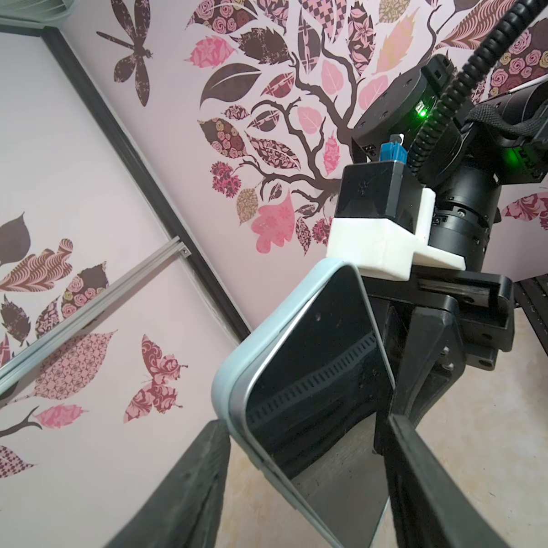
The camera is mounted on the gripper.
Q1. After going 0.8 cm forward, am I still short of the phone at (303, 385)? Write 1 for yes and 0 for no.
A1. 1

